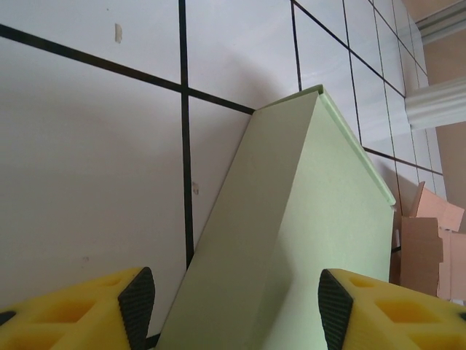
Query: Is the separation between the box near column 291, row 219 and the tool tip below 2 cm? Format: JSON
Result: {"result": false}
